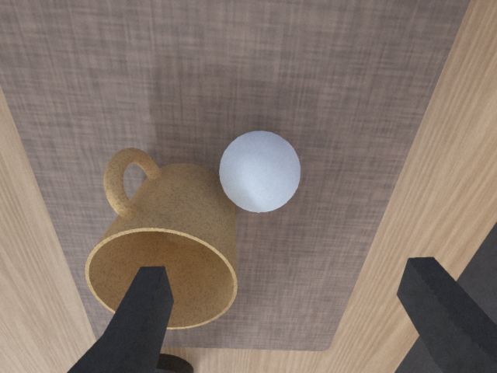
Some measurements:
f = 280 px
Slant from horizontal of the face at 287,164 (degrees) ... 52
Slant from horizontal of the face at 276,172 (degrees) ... 34
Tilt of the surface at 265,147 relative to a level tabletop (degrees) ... 62
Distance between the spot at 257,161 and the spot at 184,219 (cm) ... 5
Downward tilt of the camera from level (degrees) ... 59
